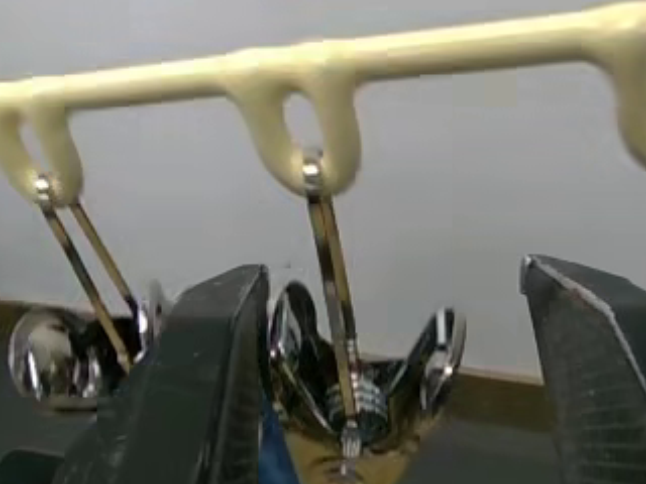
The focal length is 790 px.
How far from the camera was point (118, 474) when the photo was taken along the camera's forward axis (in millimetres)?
66

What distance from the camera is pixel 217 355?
0.078 metres

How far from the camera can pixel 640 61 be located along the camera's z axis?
0.289ft

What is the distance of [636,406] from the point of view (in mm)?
73

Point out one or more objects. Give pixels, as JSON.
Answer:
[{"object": "clip", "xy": [356, 394]}]

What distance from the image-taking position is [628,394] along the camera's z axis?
0.075 m

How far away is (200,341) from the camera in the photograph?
0.080m

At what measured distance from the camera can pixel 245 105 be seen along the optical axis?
0.325 feet

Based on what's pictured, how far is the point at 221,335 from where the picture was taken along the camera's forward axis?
81 mm
